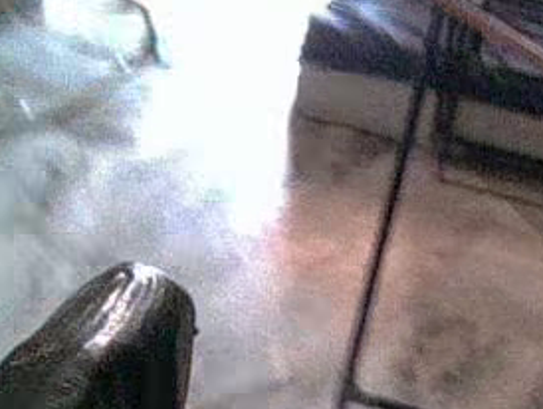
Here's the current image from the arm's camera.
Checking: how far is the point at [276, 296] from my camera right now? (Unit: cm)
118.2 cm from the camera.
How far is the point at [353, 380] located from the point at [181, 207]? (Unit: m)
Close to 0.485 m.
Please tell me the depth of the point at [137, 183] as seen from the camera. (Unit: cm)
About 139.6 cm.
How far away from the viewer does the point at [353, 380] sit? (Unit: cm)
Around 98.7 cm.
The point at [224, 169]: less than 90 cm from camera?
no
